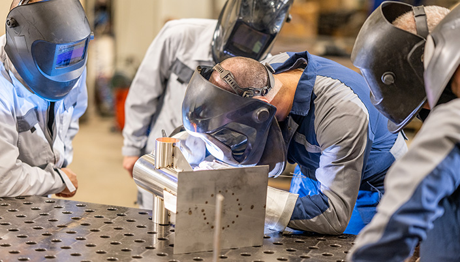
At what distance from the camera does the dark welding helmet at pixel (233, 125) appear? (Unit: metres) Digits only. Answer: 1.92
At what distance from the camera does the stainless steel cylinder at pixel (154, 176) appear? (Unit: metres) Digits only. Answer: 1.91
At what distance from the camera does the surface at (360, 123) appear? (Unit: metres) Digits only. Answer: 1.93
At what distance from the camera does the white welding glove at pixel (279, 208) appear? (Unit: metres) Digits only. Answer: 1.94
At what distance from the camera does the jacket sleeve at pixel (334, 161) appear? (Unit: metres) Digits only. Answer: 1.94
